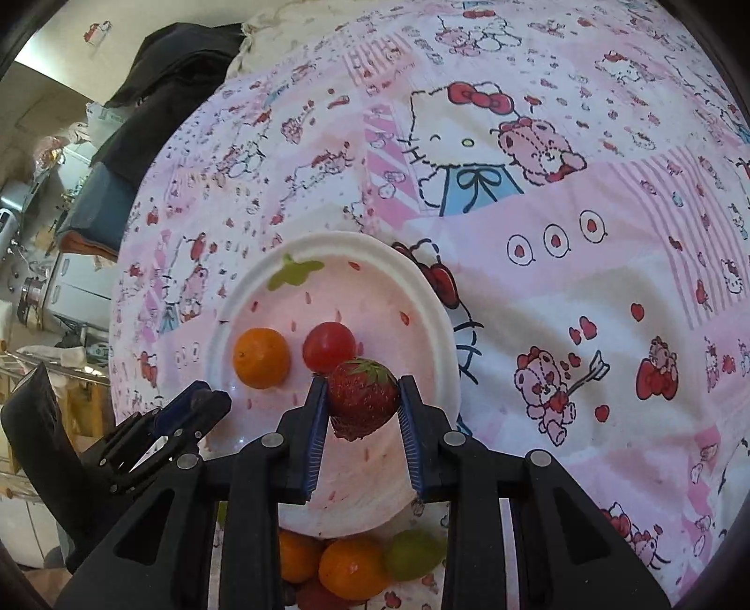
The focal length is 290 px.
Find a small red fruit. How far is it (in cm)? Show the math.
Position in the image: (329, 344)
Edges: (304, 362), (350, 331)
Apparent span = sqrt((350 - 304)^2 + (362 - 331)^2) = 55 px
Real span: about 3.3 cm
Depth = focal length * real span / apparent span = 290 * 3.3 / 55 = 17.4 cm
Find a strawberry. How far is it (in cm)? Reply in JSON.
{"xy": [363, 390], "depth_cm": 10.5}
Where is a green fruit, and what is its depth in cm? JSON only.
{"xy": [412, 553], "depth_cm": 10.5}
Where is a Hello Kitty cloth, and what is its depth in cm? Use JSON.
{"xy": [553, 157], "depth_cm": 12.4}
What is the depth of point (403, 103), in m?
0.200
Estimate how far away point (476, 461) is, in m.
0.064
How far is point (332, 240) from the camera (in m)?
0.186
